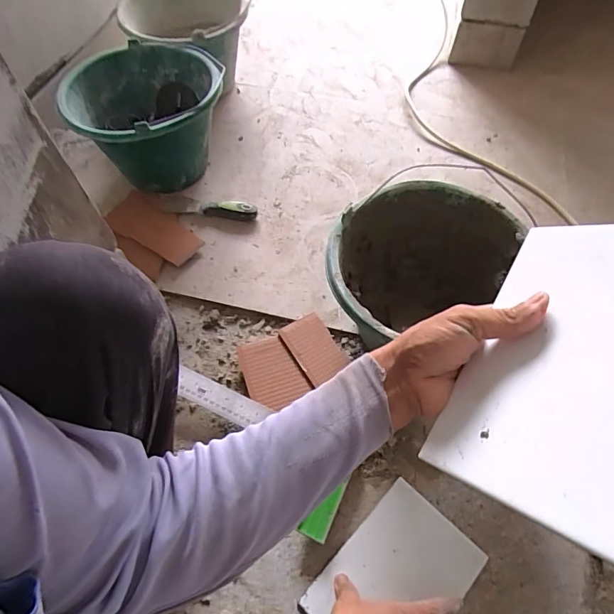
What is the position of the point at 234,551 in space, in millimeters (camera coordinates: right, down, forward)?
(-50, 169, 298)

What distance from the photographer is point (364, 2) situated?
118.6 centimetres

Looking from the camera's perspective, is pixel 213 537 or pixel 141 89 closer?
pixel 213 537

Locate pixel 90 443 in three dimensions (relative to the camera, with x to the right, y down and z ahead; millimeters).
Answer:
(-133, 84, 264)

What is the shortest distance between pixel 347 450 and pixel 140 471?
0.14m

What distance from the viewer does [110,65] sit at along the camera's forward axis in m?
0.79

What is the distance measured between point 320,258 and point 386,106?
1.499 ft

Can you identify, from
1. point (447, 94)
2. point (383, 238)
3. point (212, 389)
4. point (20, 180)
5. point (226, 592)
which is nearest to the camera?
point (20, 180)

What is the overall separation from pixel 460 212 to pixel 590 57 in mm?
781

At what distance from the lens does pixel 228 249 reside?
77.2 cm

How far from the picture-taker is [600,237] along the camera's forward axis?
0.979 ft

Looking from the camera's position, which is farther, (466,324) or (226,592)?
(226,592)

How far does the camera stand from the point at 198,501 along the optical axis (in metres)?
0.30

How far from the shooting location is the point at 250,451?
0.31 metres

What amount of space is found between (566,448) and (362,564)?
393 mm

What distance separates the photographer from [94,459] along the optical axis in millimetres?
261

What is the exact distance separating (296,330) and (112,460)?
17.02 inches

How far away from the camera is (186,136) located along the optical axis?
722 mm

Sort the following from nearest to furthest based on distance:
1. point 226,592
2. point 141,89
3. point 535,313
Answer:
point 535,313 → point 226,592 → point 141,89

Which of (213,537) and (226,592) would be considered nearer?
(213,537)

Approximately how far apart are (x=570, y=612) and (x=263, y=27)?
4.406 feet

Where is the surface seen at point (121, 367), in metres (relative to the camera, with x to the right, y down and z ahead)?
(-0.116, 0.037, 0.268)

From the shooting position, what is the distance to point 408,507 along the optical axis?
56.9 centimetres
